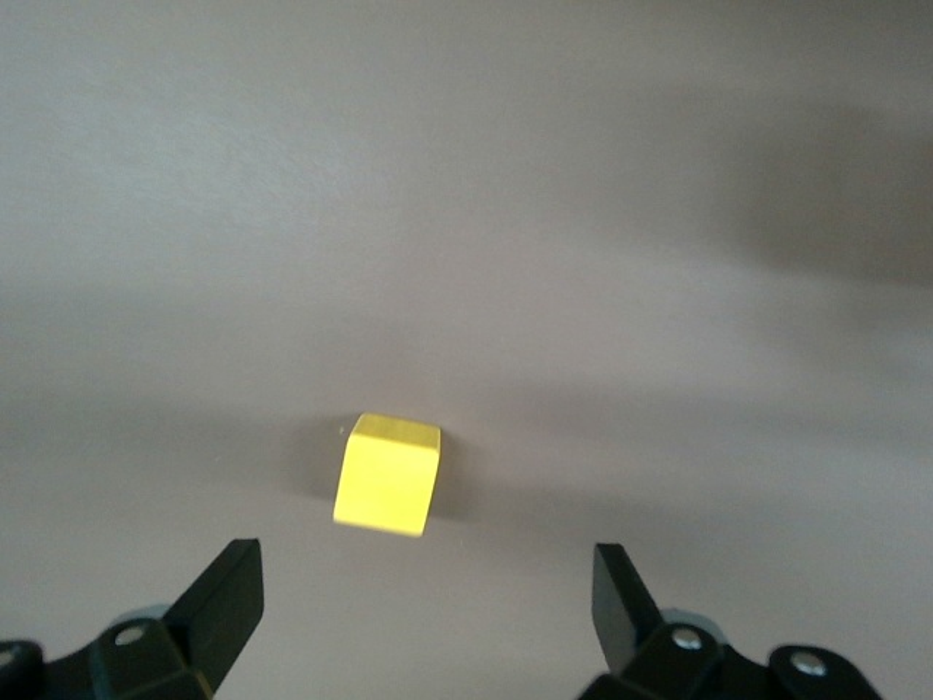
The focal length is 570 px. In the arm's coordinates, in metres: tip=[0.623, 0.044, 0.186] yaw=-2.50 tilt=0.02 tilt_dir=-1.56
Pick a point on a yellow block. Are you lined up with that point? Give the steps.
Yellow block: pixel (394, 452)
Going straight down, the gripper lands at: (446, 418)
Error right in the picture: about -0.027 m
Error up in the picture: about -0.008 m
Picture right, in the arm's axes = (cos(yaw), sin(yaw)) = (cos(-2.50), sin(-2.50)) = (-0.801, -0.598)
Picture up, in the arm's axes = (-sin(yaw), cos(yaw)) = (0.598, -0.801)
Move = error right * picture right + error up * picture up = -0.027 * (-0.801, -0.598) + (-0.008) * (0.598, -0.801) = (0.017, 0.023) m
New position = tip + move = (0.623, 0.044) + (0.017, 0.023) = (0.640, 0.067) m
Distance to move = sqrt(0.017^2 + 0.023^2) = 0.029 m
Lined up (within 0.02 m)? 0.029 >= 0.02, so no
